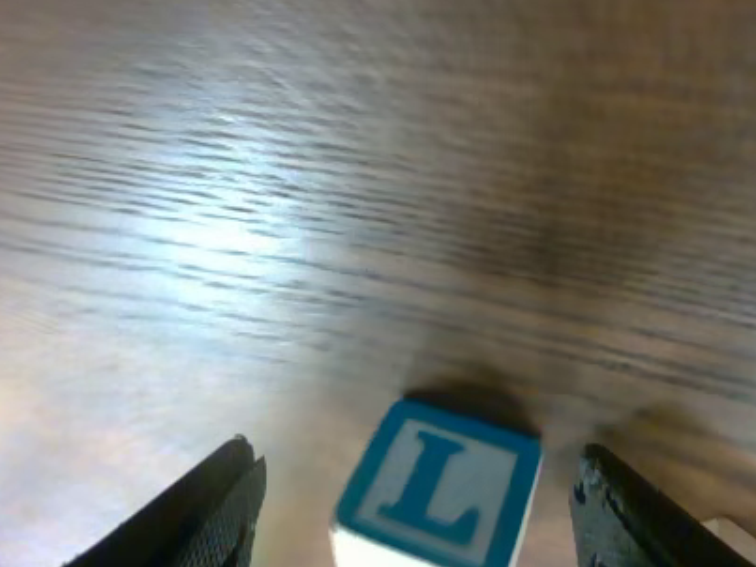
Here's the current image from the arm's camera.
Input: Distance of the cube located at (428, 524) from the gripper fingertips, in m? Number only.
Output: 0.01
